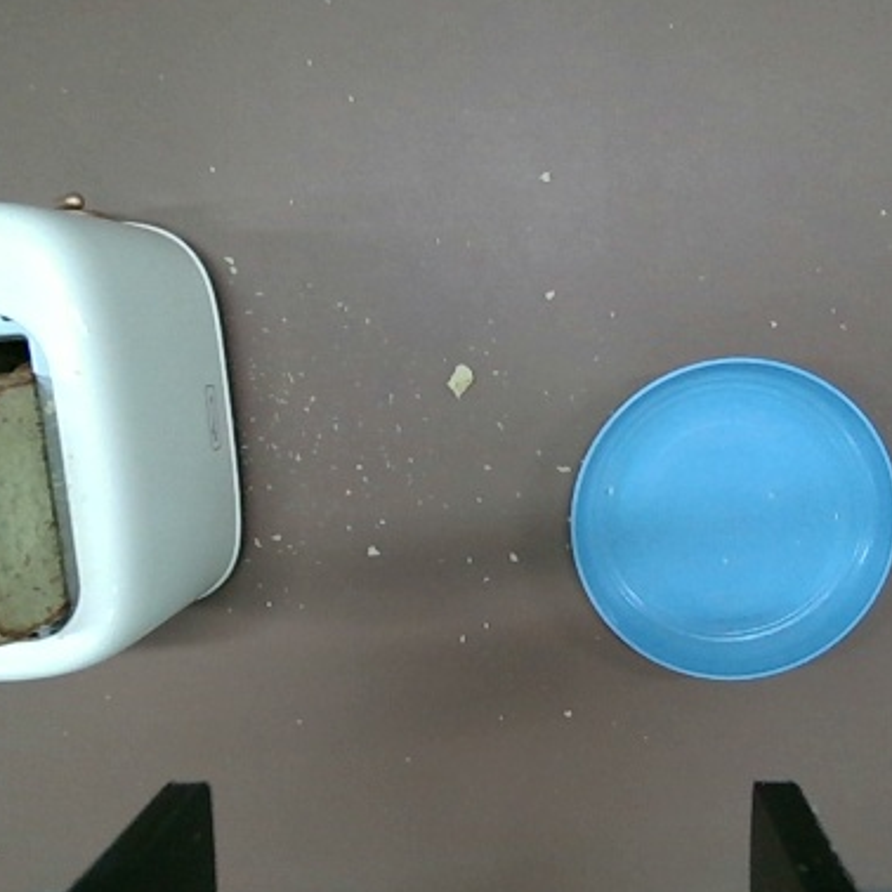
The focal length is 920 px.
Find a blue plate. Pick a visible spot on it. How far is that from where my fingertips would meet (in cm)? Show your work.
Where the fingertips would meet: at (485, 802), depth ~ 16.4 cm
Blue plate: at (737, 487), depth ~ 57.1 cm
Forward = object depth - fingertip depth = 57.1 - 16.4 = 40.7 cm
Right of the fingertips ~ 13.1 cm
Down from the fingertips ~ -4.3 cm
Distance = sqrt(forward**2 + right**2 + down**2) = sqrt(40.7**2 + 13.1**2 + (-4.3)**2) = 43.0 cm
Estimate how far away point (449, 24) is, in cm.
53.9
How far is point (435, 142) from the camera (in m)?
0.55
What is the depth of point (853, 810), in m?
0.61
